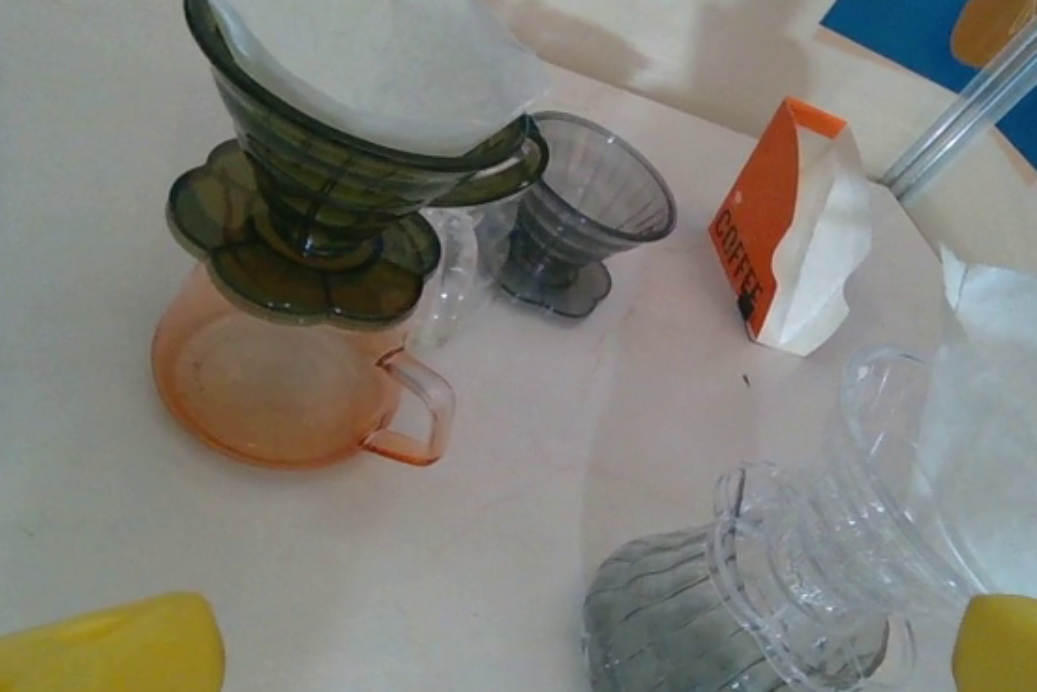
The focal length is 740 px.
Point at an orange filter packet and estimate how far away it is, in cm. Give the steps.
Pixel: (782, 227)
Opposite edges: (755, 342), (831, 114)
Apparent size = sqrt((831 - 755)^2 + (342 - 114)^2) = 240 px
Actual size: about 17.5 cm
Depth = focal length * actual size / apparent size = 740 * 17.5 / 240 = 54.0 cm
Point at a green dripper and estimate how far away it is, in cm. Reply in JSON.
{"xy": [332, 171], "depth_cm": 21.0}
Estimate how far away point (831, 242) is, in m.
0.521
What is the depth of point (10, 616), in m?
0.232
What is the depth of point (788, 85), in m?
0.795
